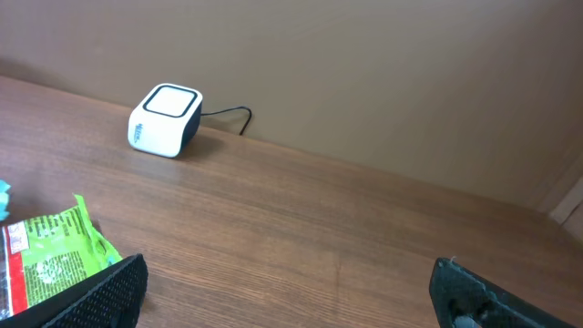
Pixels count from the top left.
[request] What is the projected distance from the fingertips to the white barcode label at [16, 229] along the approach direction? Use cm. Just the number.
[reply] 15.1
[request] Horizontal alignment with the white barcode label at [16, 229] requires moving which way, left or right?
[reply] left
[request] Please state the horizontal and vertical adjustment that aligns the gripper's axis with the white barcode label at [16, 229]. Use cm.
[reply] left by 25.6, then down by 10.0
